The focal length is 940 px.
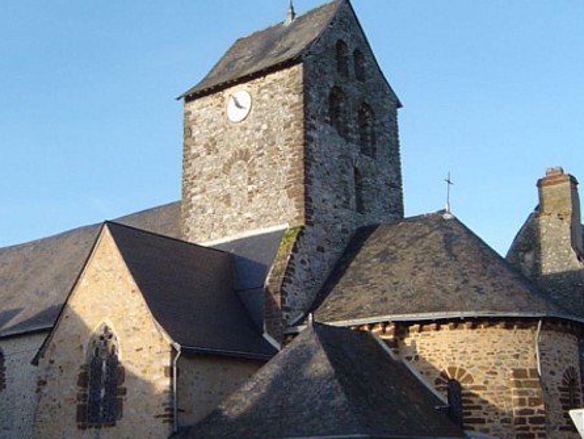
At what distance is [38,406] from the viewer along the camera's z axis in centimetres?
2200

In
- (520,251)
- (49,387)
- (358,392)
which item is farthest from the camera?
(520,251)

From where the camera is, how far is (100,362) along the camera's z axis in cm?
2109

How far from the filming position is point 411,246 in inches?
916

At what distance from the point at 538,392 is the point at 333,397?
528 cm

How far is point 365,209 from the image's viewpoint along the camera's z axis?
1056 inches

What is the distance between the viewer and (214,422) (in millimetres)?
18568

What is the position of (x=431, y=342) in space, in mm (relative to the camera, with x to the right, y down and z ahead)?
(3007, 2659, 20592)

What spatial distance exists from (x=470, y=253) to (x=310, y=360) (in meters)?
5.81

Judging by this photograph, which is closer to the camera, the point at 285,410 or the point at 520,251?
the point at 285,410

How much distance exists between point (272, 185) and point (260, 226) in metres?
1.14

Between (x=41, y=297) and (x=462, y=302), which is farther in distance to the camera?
(x=41, y=297)

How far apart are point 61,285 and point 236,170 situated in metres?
6.61

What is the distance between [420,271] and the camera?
865 inches

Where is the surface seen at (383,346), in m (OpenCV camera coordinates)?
(2.01, 2.77, 20.75)

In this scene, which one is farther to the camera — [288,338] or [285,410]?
[288,338]

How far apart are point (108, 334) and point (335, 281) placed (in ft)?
19.6

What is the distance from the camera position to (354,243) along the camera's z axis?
25.3 meters

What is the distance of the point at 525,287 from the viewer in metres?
21.2

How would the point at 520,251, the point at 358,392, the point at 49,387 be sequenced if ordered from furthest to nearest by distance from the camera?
the point at 520,251
the point at 49,387
the point at 358,392

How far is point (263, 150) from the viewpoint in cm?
2595

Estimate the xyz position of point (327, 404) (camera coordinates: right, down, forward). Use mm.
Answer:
(641, 3333, 17045)

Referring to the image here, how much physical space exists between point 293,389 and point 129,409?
424 centimetres
